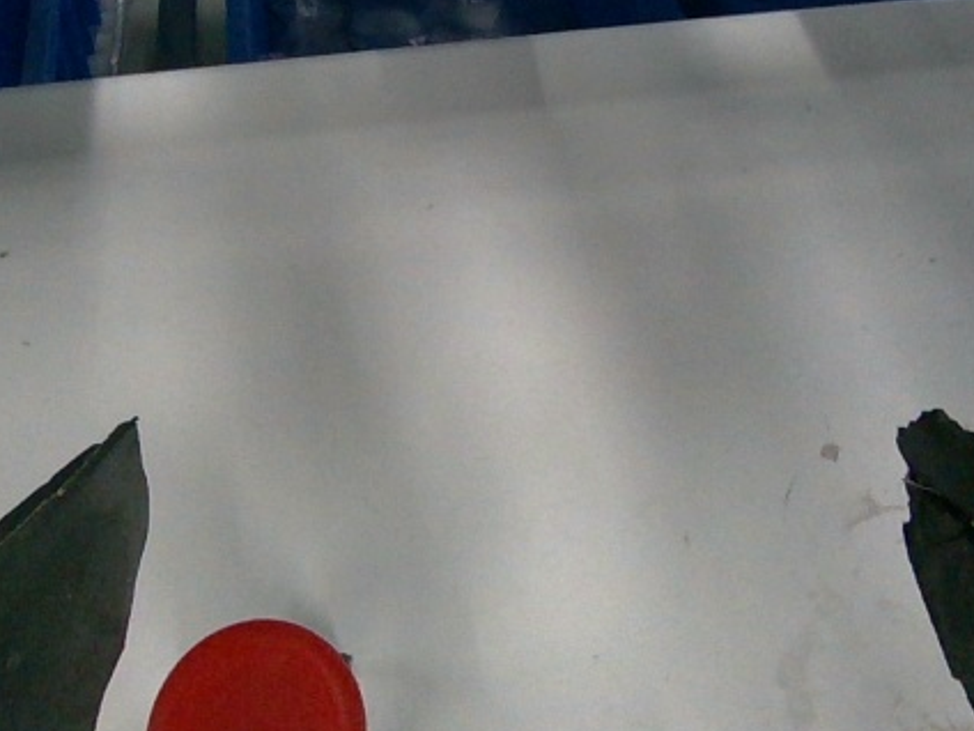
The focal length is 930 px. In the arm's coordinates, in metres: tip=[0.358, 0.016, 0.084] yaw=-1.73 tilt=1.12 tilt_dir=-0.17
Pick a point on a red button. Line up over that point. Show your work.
Red button: at (260, 709)
Where the gripper would land: (469, 701)
Error right in the picture ≈ -0.039 m
Error up in the picture ≈ -0.012 m
Picture right, in the arm's axes = (cos(yaw), sin(yaw)) = (cos(-1.73), sin(-1.73)) = (-0.159, -0.987)
Picture up, in the arm's axes = (-sin(yaw), cos(yaw)) = (0.987, -0.159)
Move = error right * picture right + error up * picture up = -0.039 * (-0.159, -0.987) + (-0.012) * (0.987, -0.159) = (-0.006, 0.040) m
New position = tip + move = (0.358, 0.016) + (-0.006, 0.040) = (0.352, 0.056) m
Length of the move = sqrt((-0.006)^2 + 0.040^2) = 0.040 m
Lined up already (within 0.02 m)? 0.040 >= 0.02, so no
